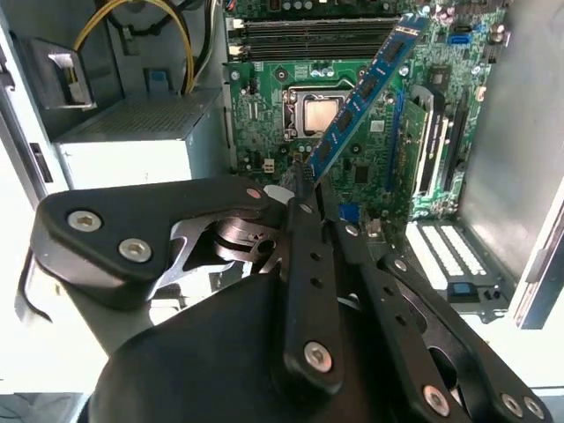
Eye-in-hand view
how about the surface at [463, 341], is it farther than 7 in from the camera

Nope.

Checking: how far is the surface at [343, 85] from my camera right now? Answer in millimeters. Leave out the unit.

328

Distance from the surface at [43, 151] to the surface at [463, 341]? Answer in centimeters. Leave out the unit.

23.2

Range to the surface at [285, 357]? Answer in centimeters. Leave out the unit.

6.4

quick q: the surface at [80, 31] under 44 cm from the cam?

Yep.

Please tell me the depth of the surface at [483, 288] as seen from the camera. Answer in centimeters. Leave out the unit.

30.6

